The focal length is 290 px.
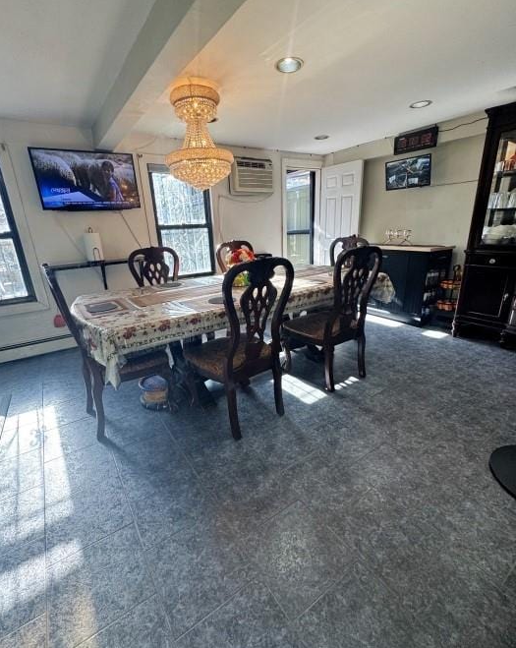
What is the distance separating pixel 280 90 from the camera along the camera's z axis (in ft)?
7.55

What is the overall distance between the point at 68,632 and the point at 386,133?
195 inches

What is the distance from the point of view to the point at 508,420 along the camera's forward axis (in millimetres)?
1875

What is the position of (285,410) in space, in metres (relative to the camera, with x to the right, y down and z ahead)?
(0.19, 0.61, 2.06)

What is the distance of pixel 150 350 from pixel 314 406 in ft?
3.99

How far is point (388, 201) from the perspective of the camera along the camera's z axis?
419 cm

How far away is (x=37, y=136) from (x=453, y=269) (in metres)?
4.79

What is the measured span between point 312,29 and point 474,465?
248cm

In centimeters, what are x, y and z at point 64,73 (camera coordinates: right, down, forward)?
(-132, -170, 194)

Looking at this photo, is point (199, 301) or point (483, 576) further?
point (199, 301)

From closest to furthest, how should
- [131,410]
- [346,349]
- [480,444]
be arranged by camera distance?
1. [480,444]
2. [131,410]
3. [346,349]

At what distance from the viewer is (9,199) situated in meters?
2.76

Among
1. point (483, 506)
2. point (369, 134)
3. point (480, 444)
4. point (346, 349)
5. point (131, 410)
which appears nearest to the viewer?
point (483, 506)

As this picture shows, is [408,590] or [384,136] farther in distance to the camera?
[384,136]

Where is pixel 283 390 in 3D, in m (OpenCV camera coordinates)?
(0.20, 0.53, 2.30)

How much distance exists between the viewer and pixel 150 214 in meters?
3.50

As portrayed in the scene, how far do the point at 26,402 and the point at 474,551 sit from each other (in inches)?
115

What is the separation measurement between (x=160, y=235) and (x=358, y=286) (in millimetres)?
2613

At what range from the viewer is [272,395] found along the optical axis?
2.24 meters

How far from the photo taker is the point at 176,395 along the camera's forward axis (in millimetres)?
2173

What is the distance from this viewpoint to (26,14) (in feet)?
4.59

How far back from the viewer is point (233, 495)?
1.42m

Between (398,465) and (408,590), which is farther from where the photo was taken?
(398,465)
